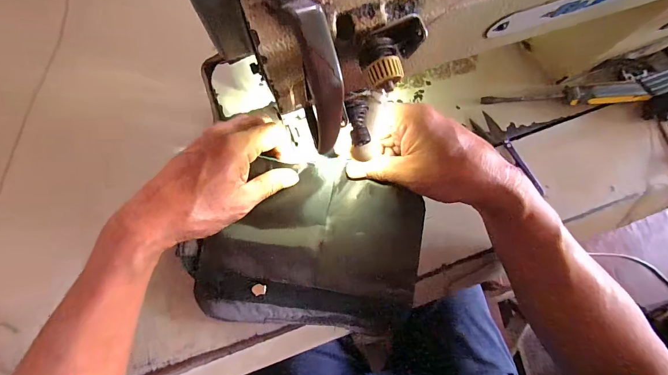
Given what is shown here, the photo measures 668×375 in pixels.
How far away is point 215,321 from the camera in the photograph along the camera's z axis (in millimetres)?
316

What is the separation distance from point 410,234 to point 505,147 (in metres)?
0.142

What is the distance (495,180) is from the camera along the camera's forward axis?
249 mm

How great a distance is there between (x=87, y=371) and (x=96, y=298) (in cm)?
5.5

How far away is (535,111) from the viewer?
355mm

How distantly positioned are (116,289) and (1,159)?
0.710 feet

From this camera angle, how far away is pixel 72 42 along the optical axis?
13.52 inches

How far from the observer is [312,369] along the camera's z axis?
0.493 meters

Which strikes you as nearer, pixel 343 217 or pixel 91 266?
pixel 91 266

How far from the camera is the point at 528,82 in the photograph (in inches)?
14.05

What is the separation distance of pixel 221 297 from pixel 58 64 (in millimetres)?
282

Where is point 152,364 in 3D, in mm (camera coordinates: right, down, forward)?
(-162, 158, 314)

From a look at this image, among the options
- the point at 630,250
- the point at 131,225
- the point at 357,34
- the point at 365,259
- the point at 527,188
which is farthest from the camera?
the point at 630,250

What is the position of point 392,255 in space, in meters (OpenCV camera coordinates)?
(0.052, 0.059, 0.304)

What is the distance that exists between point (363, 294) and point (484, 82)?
0.813 ft

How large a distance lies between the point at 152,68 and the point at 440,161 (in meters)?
0.321

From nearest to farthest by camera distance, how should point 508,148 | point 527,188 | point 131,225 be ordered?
1. point 131,225
2. point 527,188
3. point 508,148

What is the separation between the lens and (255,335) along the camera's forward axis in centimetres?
32.2

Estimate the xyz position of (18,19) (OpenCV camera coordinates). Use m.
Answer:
(-0.315, -0.168, 0.340)

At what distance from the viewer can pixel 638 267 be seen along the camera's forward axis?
1127 mm

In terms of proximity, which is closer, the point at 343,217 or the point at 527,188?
the point at 527,188

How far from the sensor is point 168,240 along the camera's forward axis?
235 millimetres

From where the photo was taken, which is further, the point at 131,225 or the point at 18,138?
the point at 18,138
